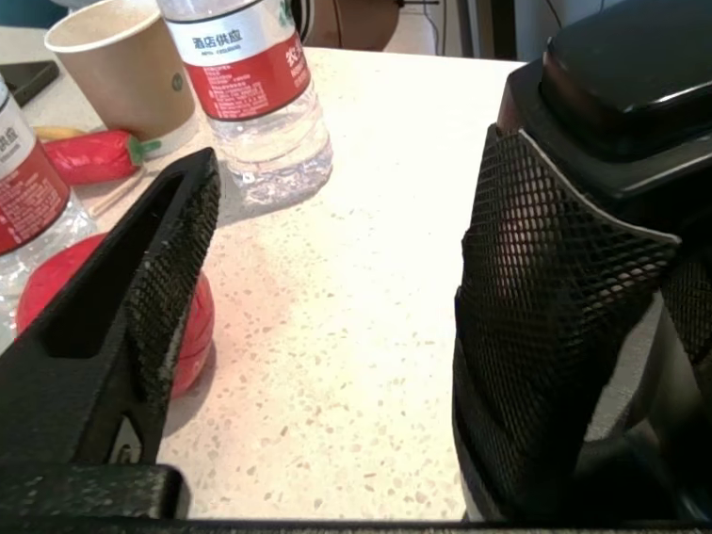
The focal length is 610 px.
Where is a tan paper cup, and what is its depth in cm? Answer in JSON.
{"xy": [109, 42], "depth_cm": 37.2}
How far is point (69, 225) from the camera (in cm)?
30.3
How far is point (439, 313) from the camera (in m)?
0.287
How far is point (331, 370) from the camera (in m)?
0.272
